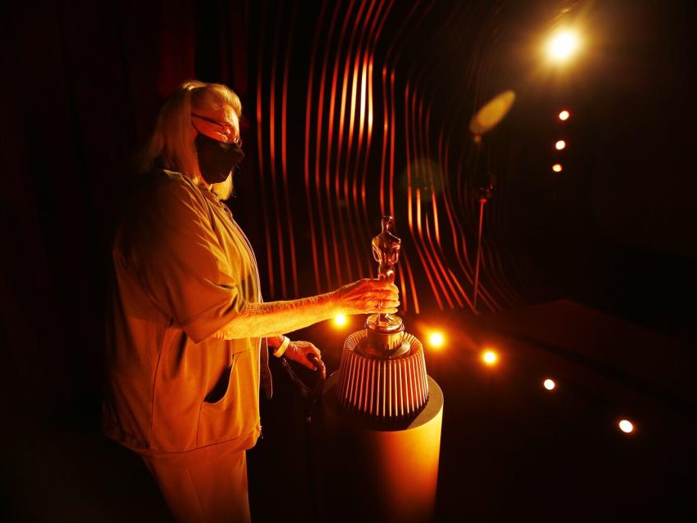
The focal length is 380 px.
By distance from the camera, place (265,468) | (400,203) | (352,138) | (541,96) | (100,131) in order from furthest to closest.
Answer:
(541,96), (400,203), (352,138), (265,468), (100,131)

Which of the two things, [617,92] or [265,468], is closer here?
[265,468]

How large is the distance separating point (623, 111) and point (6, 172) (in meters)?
5.27

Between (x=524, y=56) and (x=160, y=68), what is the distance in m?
3.30

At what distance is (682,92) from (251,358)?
184 inches

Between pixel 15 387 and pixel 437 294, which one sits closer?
pixel 15 387

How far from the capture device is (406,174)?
10.4 feet

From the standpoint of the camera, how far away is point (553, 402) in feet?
7.13

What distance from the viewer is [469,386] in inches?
95.8

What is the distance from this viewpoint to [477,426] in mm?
2394

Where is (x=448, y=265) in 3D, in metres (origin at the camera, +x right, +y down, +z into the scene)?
(0.84, 0.04, 3.23)

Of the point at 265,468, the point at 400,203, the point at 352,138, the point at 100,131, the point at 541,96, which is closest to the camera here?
the point at 100,131

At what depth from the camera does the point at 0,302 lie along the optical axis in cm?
182

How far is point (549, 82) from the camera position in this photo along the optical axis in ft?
12.7

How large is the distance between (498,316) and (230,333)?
2.28m

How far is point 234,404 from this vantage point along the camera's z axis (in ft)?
4.36

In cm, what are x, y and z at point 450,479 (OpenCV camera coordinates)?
(57, 122, 215)

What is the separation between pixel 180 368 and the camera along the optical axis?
1.21 m

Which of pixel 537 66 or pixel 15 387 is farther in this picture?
pixel 537 66

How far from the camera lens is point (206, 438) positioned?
1293 millimetres

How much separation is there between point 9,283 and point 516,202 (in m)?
4.33

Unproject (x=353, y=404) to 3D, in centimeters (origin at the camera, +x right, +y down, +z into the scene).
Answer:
(2, 53, 141)

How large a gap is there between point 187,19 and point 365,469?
2209 millimetres
